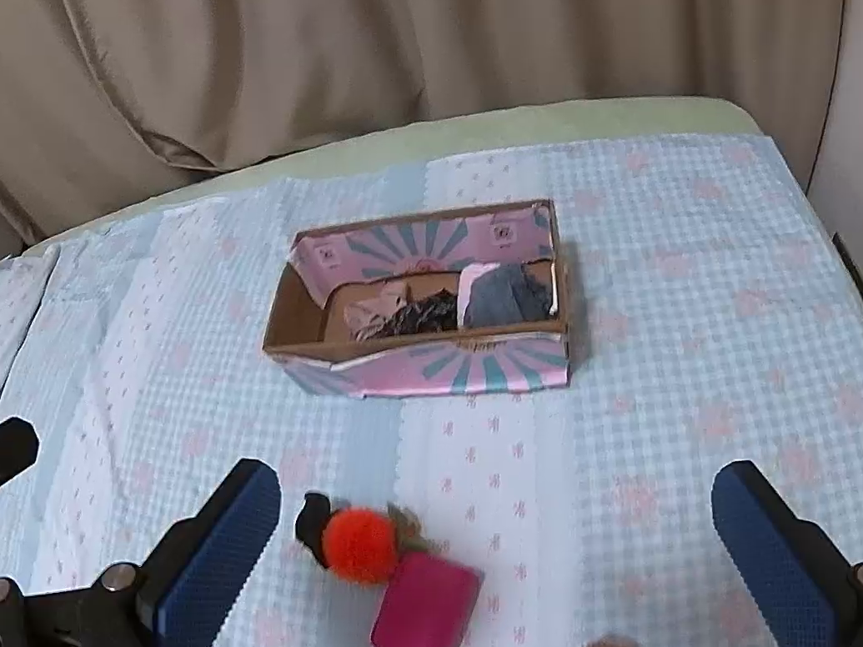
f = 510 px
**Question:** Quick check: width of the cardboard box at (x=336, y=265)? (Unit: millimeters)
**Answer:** ~207 millimeters

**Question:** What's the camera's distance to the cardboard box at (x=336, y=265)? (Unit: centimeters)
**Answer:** ~62.7 centimeters

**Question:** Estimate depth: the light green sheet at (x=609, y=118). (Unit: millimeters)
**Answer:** ~801 millimeters

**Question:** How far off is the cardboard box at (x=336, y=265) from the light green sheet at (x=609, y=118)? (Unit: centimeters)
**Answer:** ~51.1 centimeters

